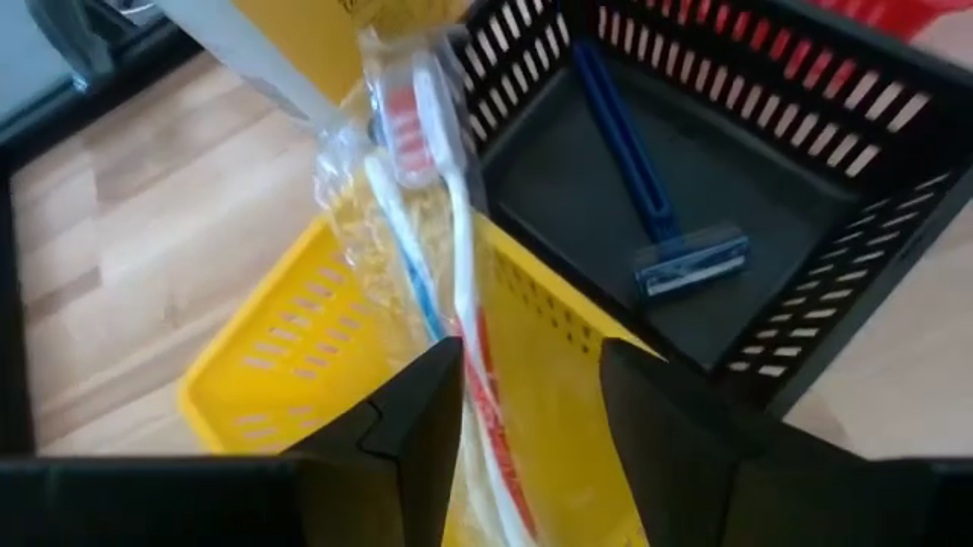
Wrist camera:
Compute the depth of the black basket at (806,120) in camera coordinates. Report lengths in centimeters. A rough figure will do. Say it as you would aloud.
Eighteen centimetres.
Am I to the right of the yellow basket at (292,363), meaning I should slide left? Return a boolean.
True
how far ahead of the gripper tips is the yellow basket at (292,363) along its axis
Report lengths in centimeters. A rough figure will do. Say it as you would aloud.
Seven centimetres.
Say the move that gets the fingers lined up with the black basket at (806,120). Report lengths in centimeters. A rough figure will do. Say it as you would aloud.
Right ten centimetres / up five centimetres.
